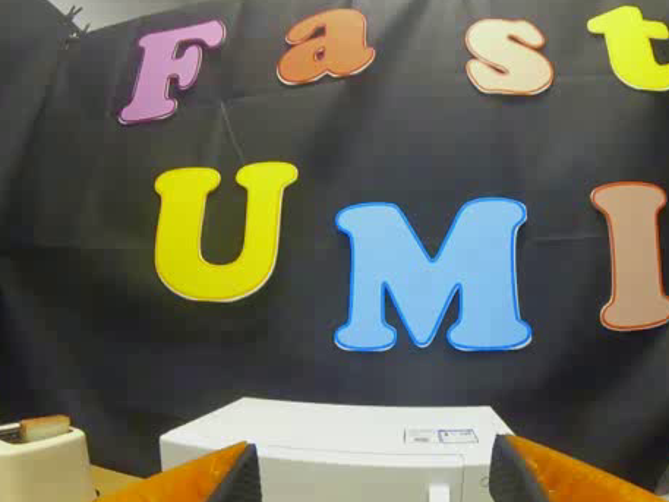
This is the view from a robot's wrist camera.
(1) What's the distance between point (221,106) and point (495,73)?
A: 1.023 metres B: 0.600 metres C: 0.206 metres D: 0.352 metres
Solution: B: 0.600 metres
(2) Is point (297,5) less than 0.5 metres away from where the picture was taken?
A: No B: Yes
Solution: A: No
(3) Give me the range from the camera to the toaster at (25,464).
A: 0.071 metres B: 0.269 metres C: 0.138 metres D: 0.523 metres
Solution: D: 0.523 metres
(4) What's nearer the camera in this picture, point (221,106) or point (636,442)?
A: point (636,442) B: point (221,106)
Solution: A: point (636,442)
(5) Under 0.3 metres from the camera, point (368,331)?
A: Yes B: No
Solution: B: No
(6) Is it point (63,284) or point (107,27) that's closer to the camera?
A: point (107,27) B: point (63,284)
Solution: B: point (63,284)
